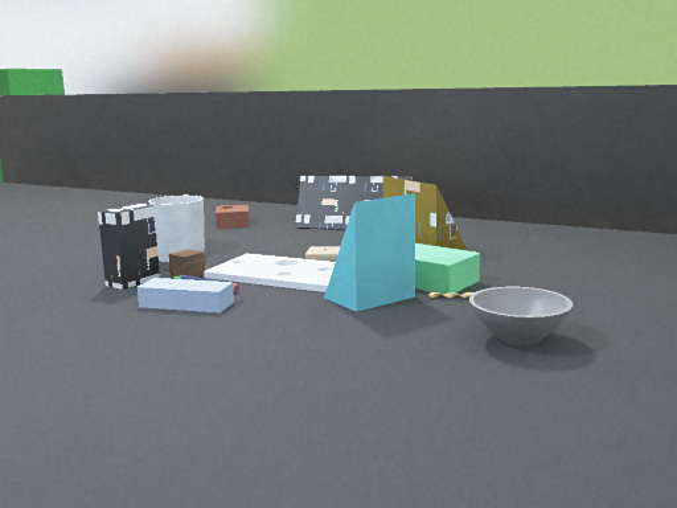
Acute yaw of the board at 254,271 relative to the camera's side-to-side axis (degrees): 25
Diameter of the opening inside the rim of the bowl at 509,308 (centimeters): 8.0
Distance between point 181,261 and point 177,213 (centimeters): 9.9
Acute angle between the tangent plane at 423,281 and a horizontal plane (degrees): 90
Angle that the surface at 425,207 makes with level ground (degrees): 90
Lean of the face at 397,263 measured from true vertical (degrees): 0
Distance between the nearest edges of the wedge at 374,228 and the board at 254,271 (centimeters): 0.5
